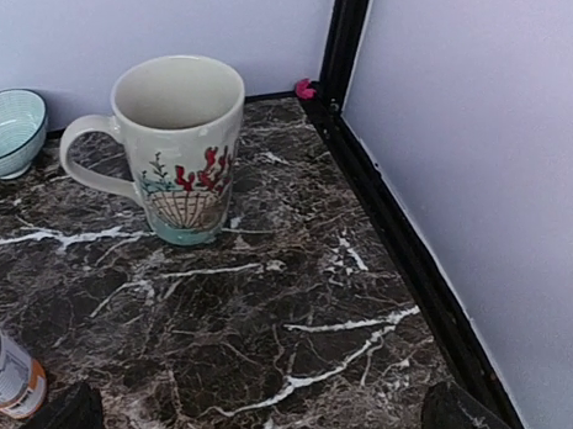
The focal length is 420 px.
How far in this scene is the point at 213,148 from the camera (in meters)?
0.27

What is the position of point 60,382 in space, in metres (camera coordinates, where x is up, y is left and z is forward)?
(-0.129, 0.167, 0.269)

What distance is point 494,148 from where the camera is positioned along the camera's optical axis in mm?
330

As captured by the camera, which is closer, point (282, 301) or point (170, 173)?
point (170, 173)

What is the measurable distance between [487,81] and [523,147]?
0.06m

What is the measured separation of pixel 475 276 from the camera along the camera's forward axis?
38.1cm

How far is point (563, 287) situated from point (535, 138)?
11.8cm

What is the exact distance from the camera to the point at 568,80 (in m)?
0.24

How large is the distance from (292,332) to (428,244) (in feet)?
0.66

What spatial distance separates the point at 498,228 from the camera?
342 millimetres

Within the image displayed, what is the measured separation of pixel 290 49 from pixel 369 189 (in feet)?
0.65

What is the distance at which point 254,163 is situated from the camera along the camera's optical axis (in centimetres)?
43.1

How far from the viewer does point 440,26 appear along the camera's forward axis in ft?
1.16

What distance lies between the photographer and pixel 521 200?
311 mm

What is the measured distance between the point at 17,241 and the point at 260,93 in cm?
34.2

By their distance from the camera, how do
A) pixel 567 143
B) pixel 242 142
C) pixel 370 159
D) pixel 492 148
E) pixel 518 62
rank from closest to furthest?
pixel 567 143
pixel 518 62
pixel 492 148
pixel 242 142
pixel 370 159

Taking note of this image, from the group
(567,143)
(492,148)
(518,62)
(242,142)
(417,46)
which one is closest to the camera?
(567,143)

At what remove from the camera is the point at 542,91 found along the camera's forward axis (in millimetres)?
267

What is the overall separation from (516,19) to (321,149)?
24.6cm

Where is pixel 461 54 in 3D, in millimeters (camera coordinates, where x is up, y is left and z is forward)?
(140, -158, 338)

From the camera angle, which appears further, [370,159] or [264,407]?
[370,159]

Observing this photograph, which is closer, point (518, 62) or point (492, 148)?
point (518, 62)

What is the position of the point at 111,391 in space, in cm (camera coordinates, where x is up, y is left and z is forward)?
(-13.1, 12.6, 27.4)
